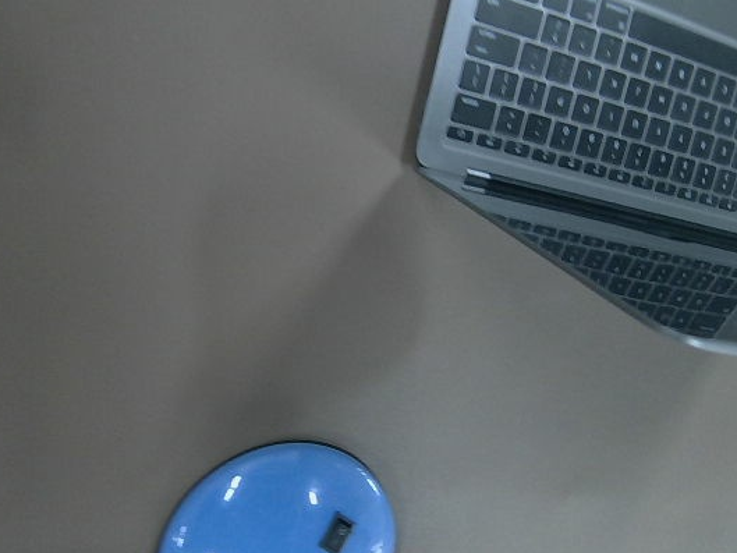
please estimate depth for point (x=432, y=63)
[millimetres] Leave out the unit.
361

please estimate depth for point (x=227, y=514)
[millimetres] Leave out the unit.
364

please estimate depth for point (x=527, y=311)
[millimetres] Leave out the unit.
417

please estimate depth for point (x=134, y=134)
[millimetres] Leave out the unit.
318

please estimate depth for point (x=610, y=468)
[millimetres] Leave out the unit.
469

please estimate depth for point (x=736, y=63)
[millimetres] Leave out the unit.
422

